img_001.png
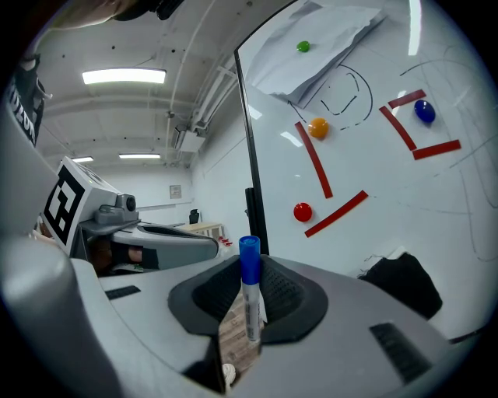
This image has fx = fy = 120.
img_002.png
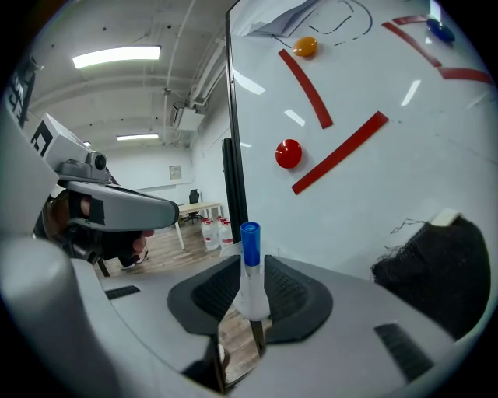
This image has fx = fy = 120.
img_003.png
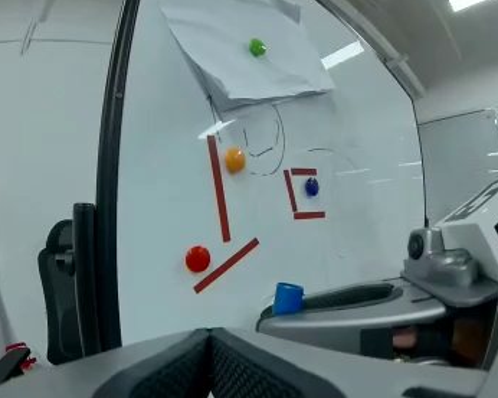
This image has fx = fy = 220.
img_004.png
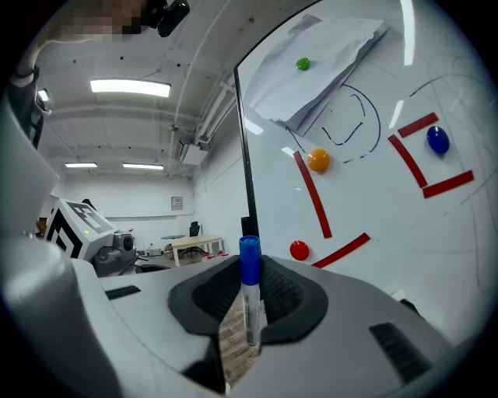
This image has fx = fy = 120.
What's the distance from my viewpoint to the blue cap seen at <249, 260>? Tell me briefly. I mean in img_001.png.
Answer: Maybe 9.3 cm.
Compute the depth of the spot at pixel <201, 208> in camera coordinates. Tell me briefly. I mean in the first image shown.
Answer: Roughly 379.0 cm from the viewpoint.
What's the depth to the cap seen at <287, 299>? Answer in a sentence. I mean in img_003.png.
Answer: The cap seen at <287, 299> sits about 13.1 cm away.
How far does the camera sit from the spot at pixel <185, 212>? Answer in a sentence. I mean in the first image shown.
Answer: The spot at pixel <185, 212> sits about 434.9 cm away.
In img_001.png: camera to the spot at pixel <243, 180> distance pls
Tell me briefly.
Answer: Estimated at 189.4 cm.
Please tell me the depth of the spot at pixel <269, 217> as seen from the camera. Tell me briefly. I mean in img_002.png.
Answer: Roughly 15.2 cm.
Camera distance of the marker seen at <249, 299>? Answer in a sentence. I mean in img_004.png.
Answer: The depth is 9.6 cm.
